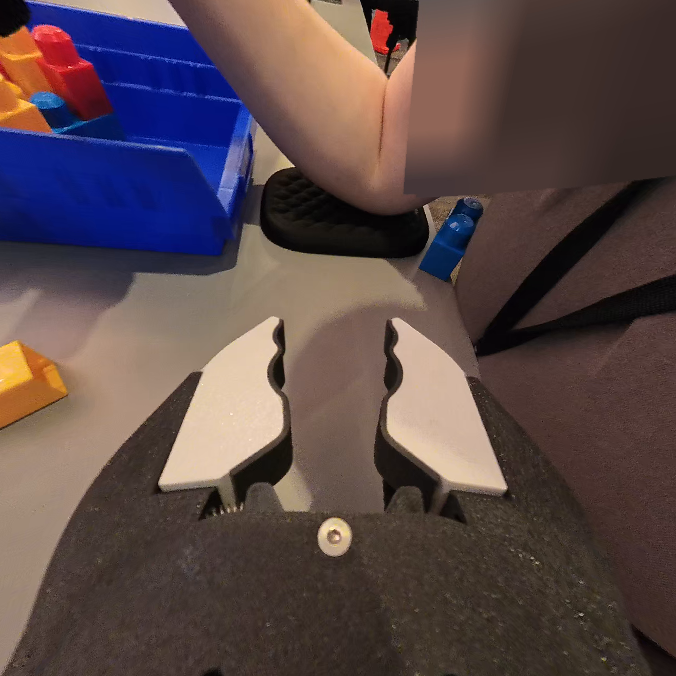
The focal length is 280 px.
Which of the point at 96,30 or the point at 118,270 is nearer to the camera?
the point at 118,270

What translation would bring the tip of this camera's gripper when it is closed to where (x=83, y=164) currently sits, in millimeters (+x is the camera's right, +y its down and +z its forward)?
(-162, -103, 37)

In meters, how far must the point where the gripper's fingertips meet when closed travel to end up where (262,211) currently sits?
0.207

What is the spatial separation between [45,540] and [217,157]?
379 mm

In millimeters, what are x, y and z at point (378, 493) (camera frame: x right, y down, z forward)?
(27, 103, 189)

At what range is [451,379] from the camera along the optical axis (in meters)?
0.091

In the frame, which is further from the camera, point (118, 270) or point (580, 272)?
point (118, 270)

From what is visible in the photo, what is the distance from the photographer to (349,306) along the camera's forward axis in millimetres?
263

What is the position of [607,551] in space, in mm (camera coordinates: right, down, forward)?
(132, 104, 139)

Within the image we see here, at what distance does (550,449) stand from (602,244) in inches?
4.82

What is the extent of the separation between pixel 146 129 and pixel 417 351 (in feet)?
1.397

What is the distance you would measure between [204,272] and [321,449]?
0.187 meters

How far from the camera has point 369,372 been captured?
0.762 feet

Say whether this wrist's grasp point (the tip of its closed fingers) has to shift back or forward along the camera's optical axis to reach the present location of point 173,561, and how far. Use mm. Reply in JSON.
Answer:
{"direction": "back", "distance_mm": 98}

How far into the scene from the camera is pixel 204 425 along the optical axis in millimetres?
74

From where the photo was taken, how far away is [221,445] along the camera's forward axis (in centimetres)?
6.9

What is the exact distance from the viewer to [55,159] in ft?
0.584

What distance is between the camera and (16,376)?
16.3 cm

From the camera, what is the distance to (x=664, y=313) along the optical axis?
0.129 m

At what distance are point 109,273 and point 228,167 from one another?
140mm

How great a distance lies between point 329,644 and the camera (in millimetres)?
38

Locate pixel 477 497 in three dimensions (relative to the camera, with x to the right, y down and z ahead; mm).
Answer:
(30, 34, 60)

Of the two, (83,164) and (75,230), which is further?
(75,230)

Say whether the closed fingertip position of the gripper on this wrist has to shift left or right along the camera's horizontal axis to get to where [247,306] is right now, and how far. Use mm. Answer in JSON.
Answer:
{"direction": "left", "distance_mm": 78}

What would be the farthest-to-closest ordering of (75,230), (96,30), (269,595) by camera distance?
1. (96,30)
2. (75,230)
3. (269,595)

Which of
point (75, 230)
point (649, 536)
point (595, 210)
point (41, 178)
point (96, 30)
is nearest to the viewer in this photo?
point (649, 536)

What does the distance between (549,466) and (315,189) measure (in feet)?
1.058
